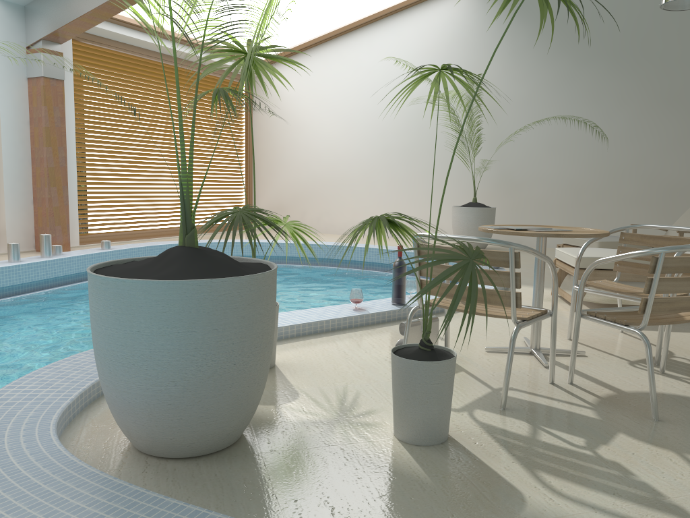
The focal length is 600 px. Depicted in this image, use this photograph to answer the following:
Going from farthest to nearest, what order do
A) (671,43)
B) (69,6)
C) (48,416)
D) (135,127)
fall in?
1. (135,127)
2. (671,43)
3. (69,6)
4. (48,416)

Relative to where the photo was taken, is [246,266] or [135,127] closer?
[246,266]

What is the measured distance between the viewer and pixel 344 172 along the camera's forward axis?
36.5 ft

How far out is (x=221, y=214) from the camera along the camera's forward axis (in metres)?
2.74

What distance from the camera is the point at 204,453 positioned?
2069 mm

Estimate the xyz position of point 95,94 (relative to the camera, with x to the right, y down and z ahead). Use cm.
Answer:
(-375, -247, 899)

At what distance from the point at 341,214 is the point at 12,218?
219 inches

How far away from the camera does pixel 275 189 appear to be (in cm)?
1189

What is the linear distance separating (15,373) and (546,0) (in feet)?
11.7

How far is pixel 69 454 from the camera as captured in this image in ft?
6.23

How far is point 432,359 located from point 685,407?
130cm

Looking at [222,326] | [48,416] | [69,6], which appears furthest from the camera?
[69,6]

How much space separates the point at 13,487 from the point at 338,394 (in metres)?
1.37

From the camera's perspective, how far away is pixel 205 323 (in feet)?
6.20

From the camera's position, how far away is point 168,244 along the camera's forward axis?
830cm

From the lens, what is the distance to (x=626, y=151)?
29.1 feet

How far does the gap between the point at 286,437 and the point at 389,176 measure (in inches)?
346

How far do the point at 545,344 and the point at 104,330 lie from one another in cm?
265

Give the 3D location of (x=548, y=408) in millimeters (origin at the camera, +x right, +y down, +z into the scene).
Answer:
(883, 649, 2596)

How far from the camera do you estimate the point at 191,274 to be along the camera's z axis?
197cm

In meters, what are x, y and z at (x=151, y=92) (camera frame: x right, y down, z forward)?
(-3.24, -2.78, 9.99)

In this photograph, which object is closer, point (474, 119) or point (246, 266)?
point (246, 266)

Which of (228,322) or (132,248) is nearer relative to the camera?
(228,322)
